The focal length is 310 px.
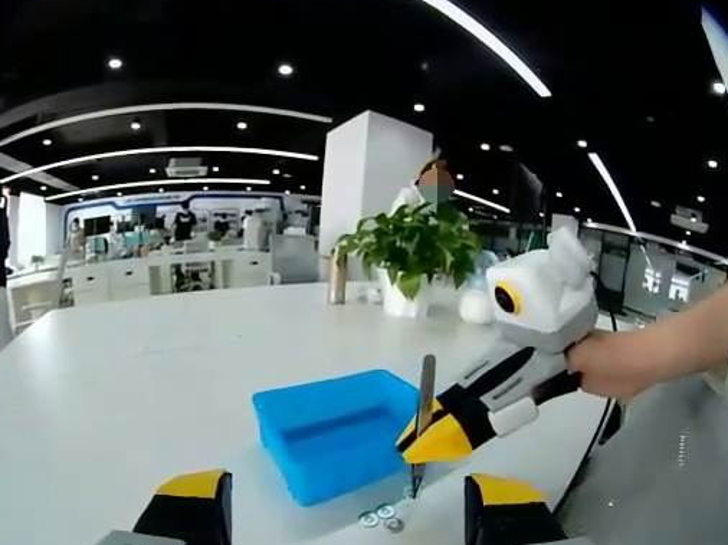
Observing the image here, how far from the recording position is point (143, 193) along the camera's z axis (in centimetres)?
422.5

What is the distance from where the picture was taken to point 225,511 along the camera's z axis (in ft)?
0.220

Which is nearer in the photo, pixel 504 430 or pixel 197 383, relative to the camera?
pixel 504 430

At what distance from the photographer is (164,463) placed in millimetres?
205

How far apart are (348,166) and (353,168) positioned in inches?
4.22

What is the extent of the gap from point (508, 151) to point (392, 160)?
1.722 m

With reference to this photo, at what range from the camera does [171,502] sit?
2.27 inches

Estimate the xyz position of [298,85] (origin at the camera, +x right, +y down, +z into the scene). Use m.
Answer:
(-0.642, -2.002, 2.701)

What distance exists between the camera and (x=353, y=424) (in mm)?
314

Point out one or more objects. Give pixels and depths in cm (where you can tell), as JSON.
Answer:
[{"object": "tweezers", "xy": [423, 388]}, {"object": "washers", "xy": [384, 512], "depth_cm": 19.1}, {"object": "blue container", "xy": [334, 437], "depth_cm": 28.8}, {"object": "table", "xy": [91, 403]}]

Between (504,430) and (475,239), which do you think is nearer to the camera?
(504,430)

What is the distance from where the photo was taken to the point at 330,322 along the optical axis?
28.75 inches

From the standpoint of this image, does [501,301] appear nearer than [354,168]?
Yes

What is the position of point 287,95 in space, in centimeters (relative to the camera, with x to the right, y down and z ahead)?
(-80.7, -201.2, 289.3)

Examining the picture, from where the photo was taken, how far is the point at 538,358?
185 millimetres

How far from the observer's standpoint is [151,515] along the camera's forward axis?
0.158 ft

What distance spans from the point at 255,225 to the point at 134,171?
3.253m

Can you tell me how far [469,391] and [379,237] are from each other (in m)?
0.620
